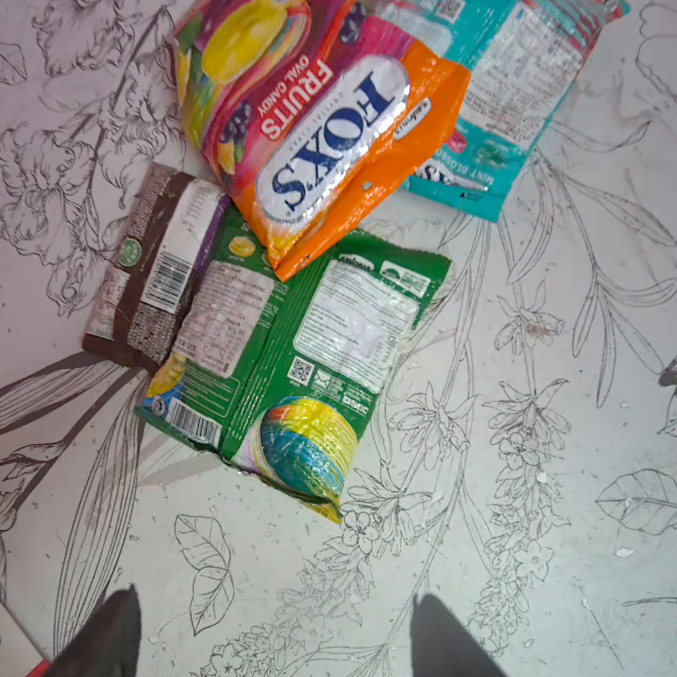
Does the dark brown bar sit sideways between the teal packet near (507, 82) and the image's left edge?
=> yes
Starting at the green packet near (281, 362) in the picture, which direction, left or right, leads horizontally to the dark brown bar?
=> left
Were this image turned on its side clockwise, would the teal packet near (507, 82) be shown above or below the green packet near (281, 362)?
=> below
